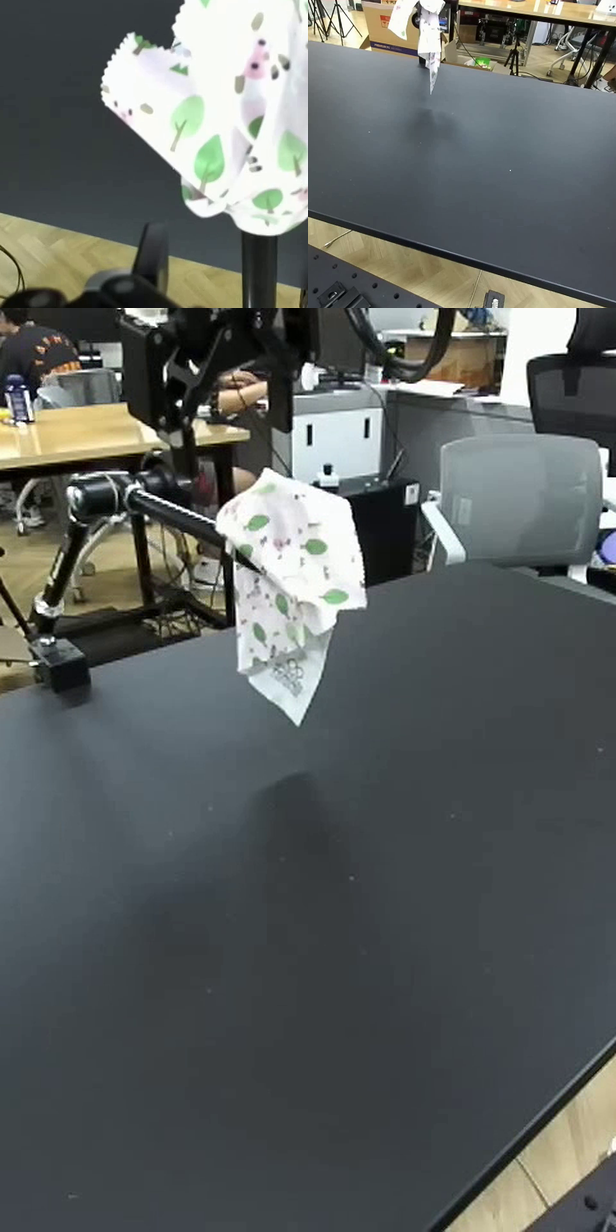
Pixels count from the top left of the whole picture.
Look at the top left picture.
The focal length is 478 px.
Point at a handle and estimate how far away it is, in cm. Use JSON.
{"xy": [258, 290], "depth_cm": 27.5}
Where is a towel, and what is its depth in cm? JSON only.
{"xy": [274, 82], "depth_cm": 16.0}
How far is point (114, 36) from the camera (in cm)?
44.4
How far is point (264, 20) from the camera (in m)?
0.16
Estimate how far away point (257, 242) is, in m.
0.26
